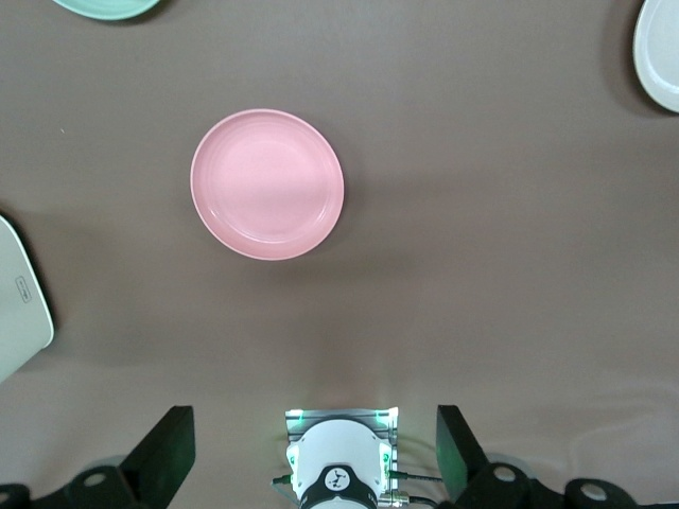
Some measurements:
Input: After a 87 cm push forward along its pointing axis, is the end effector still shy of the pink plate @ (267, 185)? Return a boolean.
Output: False
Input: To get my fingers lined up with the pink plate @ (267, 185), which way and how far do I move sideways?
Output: Left: 9 cm
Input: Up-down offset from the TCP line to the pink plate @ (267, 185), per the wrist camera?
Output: Up: 13 cm
